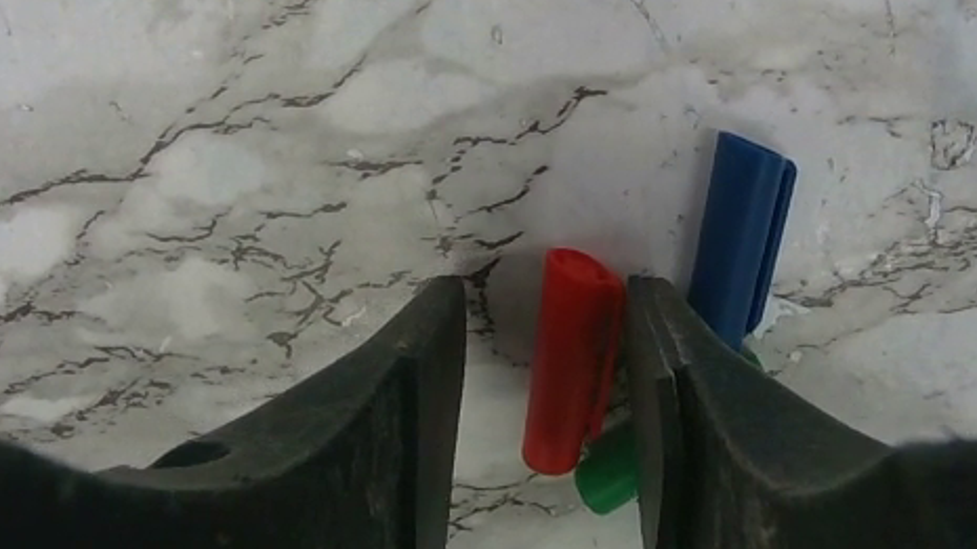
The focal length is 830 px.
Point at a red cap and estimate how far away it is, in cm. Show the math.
Pixel: (583, 293)
Edges: (560, 473), (588, 254)
Size in the image = sqrt((588 - 560)**2 + (473 - 254)**2) = 221 px
Physical size ~ 4.2 cm
Distance = focal length * physical size / size in the image = 830 * 4.2 / 221 = 15.8 cm
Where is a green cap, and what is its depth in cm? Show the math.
Pixel: (606, 472)
Edges: (605, 432), (605, 514)
Size in the image = 514 - 432 = 82 px
Physical size ~ 1.6 cm
Distance = focal length * physical size / size in the image = 830 * 1.6 / 82 = 16.2 cm
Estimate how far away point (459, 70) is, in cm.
14.3
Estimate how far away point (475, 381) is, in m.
0.159
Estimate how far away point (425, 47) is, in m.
0.143
